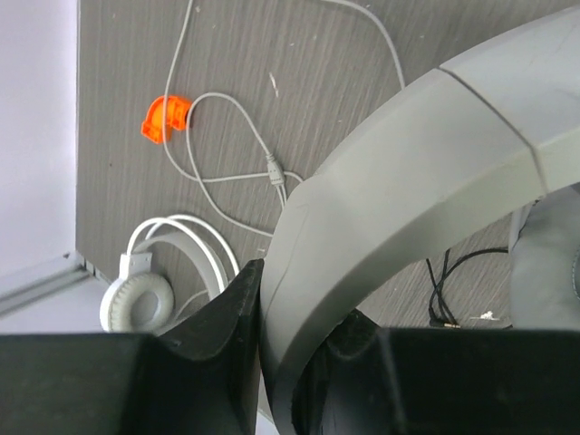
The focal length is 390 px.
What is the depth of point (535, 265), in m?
0.165
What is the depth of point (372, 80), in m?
0.336
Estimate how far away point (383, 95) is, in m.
0.335
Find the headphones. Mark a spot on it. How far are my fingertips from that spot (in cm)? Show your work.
Where the fingertips would meet: at (281, 267), depth ≈ 14.9 cm
Headphones: at (140, 285), depth ≈ 53.8 cm
Ahead = object depth − fingertip depth = 53.8 − 14.9 = 38.9 cm
Right of the fingertips ≈ -20.2 cm
Down from the fingertips ≈ 7.2 cm
Distance = √(ahead² + right² + down²) = √(38.9² + (-20.2)² + 7.2²) = 44.4 cm
